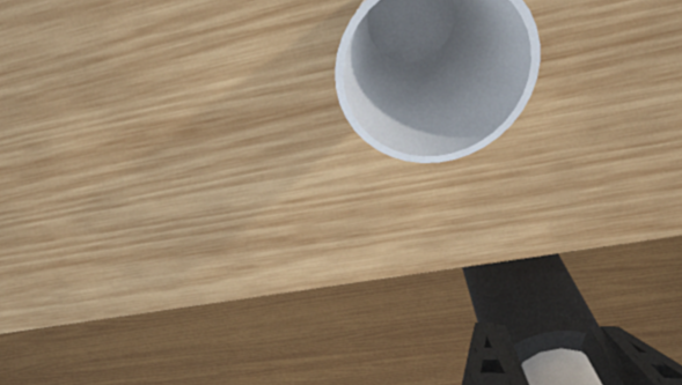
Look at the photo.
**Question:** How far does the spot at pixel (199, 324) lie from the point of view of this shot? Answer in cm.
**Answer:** Roughly 127.7cm

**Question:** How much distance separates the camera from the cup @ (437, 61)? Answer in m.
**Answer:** Roughly 0.255m

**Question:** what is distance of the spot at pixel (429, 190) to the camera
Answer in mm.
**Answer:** Roughly 314mm

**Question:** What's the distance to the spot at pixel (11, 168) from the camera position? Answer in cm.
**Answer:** Roughly 31.3cm

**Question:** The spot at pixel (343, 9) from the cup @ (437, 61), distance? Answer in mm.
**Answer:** Roughly 57mm

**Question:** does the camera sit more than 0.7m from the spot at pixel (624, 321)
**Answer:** Yes

